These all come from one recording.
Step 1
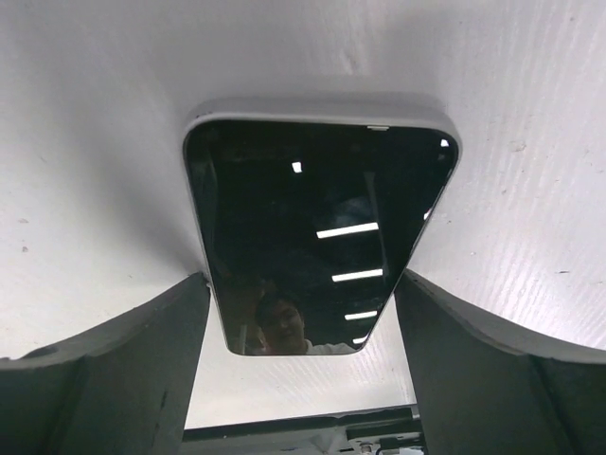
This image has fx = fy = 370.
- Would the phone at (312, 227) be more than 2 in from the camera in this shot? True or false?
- True
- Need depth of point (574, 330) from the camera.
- Approx. 8.1 in
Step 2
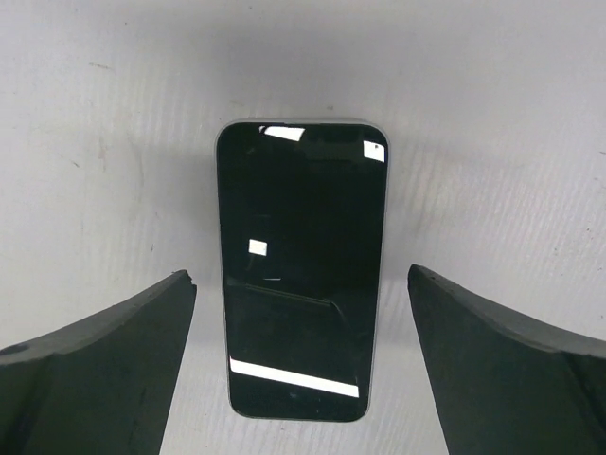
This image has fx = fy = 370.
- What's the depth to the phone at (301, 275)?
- Approx. 6.6 in
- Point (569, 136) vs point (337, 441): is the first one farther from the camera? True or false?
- False
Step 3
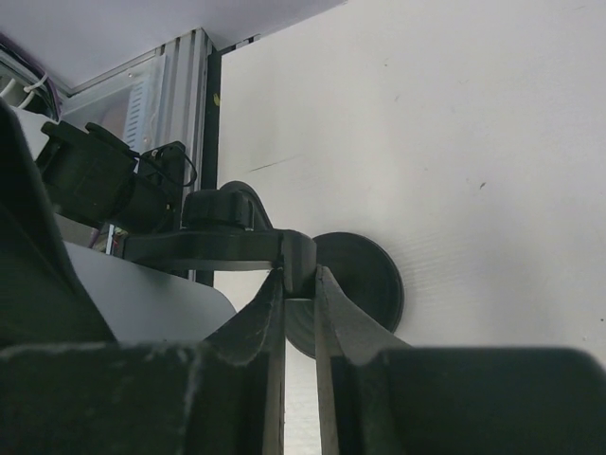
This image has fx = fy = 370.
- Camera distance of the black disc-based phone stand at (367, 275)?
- Approx. 12.4 in
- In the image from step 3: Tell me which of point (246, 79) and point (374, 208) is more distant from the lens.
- Point (246, 79)
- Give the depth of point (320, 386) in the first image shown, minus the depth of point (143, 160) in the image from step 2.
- 3.8 in
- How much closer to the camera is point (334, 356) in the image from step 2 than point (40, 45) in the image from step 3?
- 15.7 in
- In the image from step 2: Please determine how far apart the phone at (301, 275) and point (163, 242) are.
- Approx. 2.6 in
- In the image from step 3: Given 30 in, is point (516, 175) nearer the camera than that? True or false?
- True
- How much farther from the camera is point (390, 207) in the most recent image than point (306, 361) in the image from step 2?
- 6.4 in
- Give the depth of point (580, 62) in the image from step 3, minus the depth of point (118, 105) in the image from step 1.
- 8.9 in
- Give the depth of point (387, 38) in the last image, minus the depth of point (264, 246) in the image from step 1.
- 11.7 in
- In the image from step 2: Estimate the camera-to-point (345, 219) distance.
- Approx. 6.3 in
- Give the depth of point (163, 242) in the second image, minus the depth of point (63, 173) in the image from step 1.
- 2.4 in
